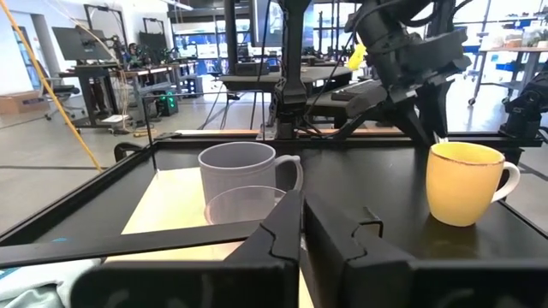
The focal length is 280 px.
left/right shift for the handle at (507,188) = right by 0.319 metres
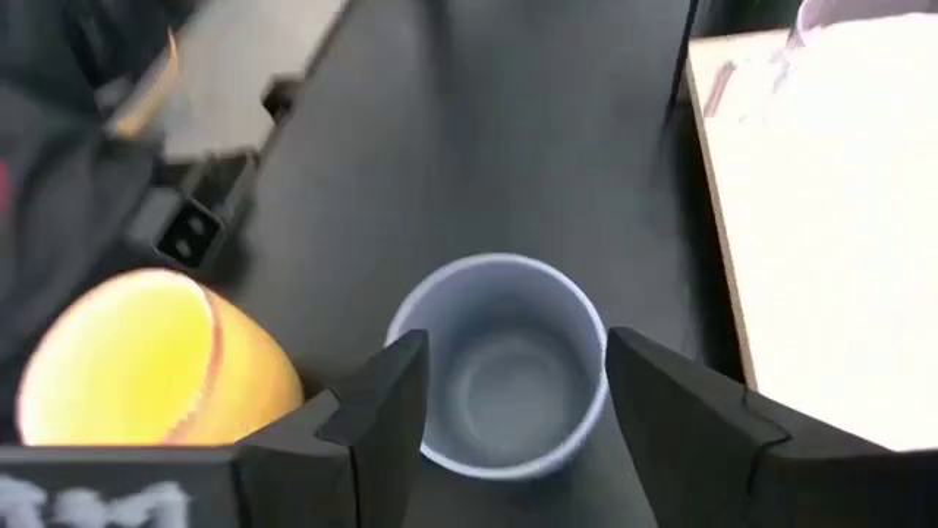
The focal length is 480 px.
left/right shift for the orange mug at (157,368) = left by 0.160 metres
